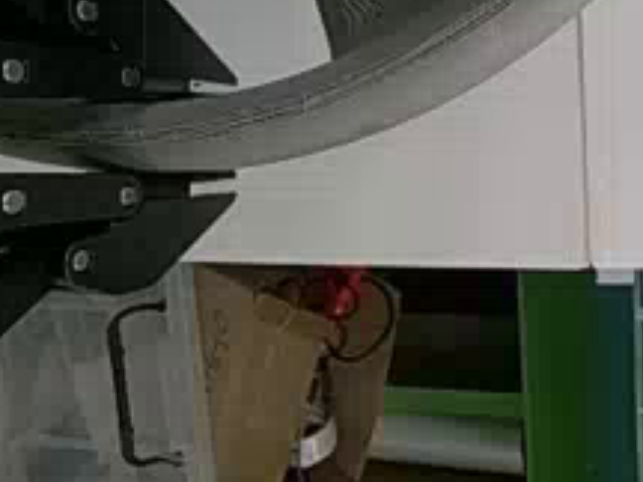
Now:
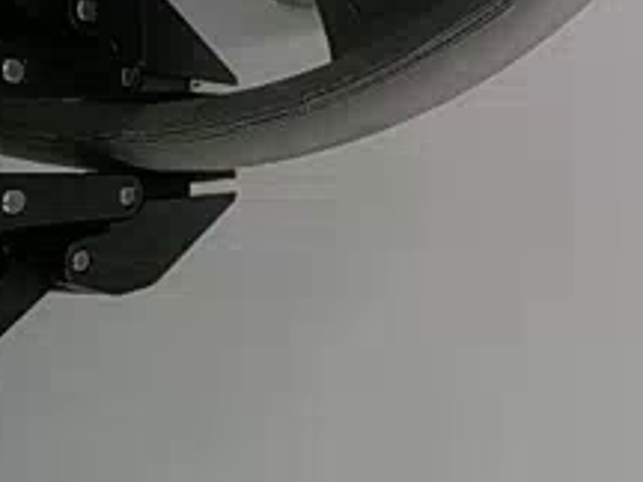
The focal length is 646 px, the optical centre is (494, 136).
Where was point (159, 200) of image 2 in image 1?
on the gripper
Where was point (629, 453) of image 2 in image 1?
out of view
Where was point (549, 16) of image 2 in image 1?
moved
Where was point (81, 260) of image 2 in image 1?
on the gripper
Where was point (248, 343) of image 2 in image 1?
out of view
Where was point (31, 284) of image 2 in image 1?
on the gripper
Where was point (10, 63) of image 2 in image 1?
on the gripper
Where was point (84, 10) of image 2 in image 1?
on the gripper
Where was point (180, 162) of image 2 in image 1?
on the gripper
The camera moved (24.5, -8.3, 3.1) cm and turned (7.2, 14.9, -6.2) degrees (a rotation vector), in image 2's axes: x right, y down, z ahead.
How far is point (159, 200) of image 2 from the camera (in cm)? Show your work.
Match in image 1: it moves with the camera, so can't triangulate
Depth ≈ 12.6 cm
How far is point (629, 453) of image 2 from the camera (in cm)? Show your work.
Match in image 1: out of view, so can't triangulate
Depth ≈ 32.2 cm
